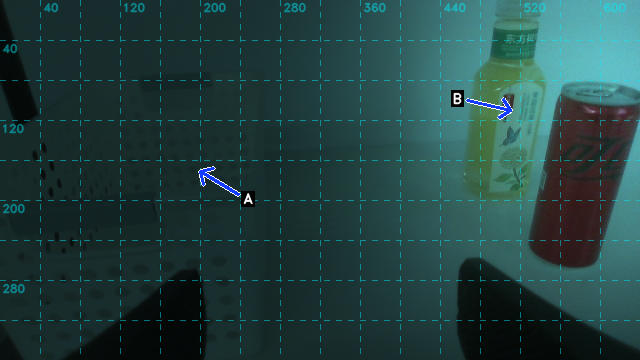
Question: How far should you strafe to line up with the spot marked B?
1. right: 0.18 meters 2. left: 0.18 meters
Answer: 1

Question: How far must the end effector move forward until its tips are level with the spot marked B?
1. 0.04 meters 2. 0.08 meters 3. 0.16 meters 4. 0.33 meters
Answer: 4

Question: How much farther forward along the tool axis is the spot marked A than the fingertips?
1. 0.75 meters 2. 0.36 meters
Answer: 2

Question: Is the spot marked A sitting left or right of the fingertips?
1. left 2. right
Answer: 1

